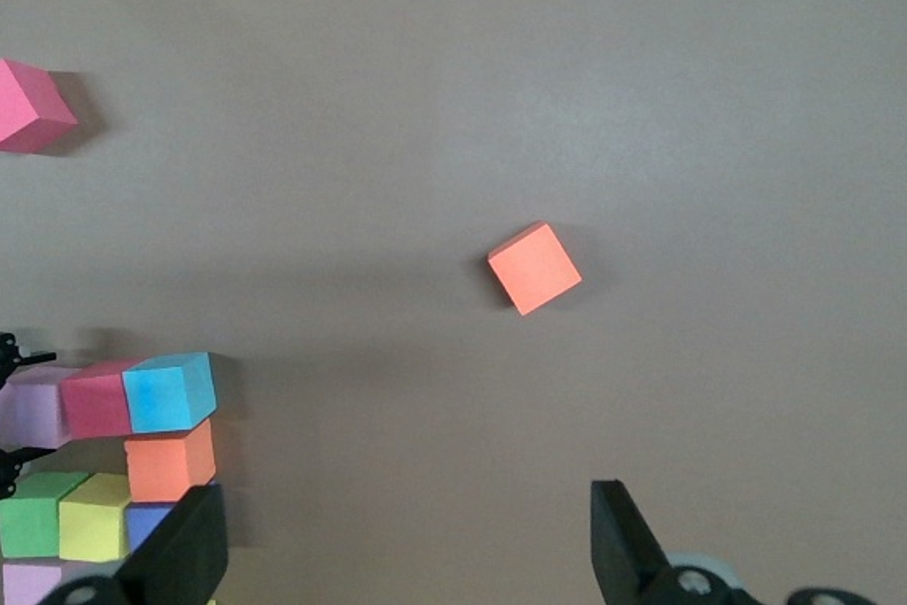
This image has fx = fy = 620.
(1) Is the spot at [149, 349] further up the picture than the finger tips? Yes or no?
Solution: Yes.
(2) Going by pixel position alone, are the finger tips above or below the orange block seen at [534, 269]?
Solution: Below.
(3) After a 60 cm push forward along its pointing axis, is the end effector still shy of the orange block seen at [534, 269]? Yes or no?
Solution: No.
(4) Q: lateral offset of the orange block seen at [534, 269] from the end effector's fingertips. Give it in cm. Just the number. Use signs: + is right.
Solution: +8.9
